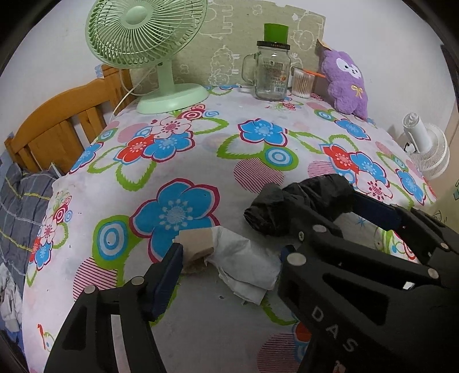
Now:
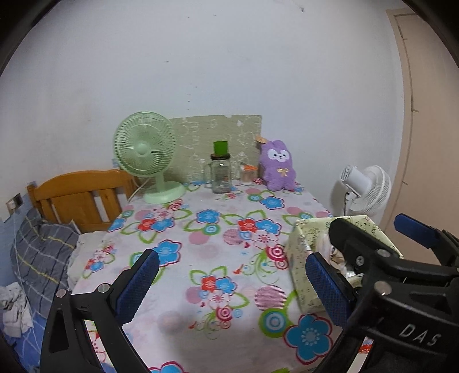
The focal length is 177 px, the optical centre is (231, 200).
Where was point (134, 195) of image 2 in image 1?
[124, 107]
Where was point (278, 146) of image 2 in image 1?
[346, 58]
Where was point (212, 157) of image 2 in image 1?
[261, 42]
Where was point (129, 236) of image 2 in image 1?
[99, 177]
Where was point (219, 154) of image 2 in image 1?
[272, 40]
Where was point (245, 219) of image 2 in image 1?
[332, 146]
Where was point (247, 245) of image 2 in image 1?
hidden
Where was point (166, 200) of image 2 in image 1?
[175, 106]
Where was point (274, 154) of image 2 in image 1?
[345, 66]
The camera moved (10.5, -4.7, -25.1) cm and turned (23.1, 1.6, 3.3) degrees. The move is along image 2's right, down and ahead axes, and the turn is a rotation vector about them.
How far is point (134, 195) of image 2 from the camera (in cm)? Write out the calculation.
In image 1: (124, 107)
Lens distortion: too large to triangulate
Estimated depth ~ 65.5 cm
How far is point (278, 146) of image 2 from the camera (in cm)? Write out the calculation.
In image 1: (346, 58)
Lens distortion: too large to triangulate
Estimated depth ~ 69.6 cm
